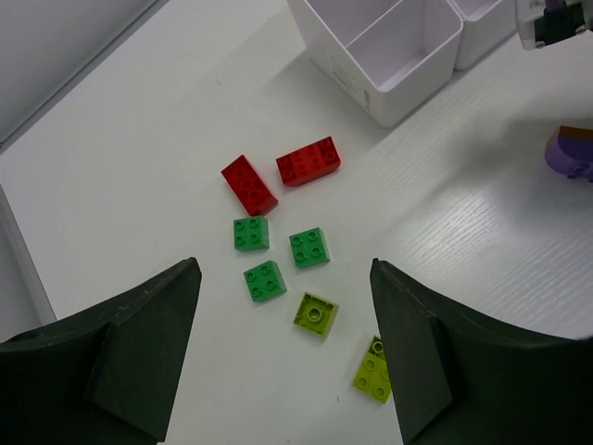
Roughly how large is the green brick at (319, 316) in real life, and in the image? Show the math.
Actual size ≈ 3.3 cm
Opposite edges: (299, 308), (332, 321)
Size in the image = √((332 − 299)² + (321 − 308)²) = 35 px
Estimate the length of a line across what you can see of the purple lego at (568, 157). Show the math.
Actual size ≈ 4.3 cm
Opposite edges: (568, 127), (568, 177)
Size in the image = 177 − 127 = 50 px
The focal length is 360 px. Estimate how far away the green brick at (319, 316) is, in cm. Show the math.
Depth = focal length × actual size / size in the image = 360 × 3.3 / 35 = 33.9 cm
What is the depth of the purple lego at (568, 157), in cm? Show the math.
Depth = focal length × actual size / size in the image = 360 × 4.3 / 50 = 31.0 cm
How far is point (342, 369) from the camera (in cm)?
33.4
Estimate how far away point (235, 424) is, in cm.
34.8
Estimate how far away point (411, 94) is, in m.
0.344
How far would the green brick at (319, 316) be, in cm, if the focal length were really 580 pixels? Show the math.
Depth = focal length × actual size / size in the image = 580 × 3.3 / 35 = 54.7 cm
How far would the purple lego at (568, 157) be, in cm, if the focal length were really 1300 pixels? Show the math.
Depth = focal length × actual size / size in the image = 1300 × 4.3 / 50 = 111.8 cm
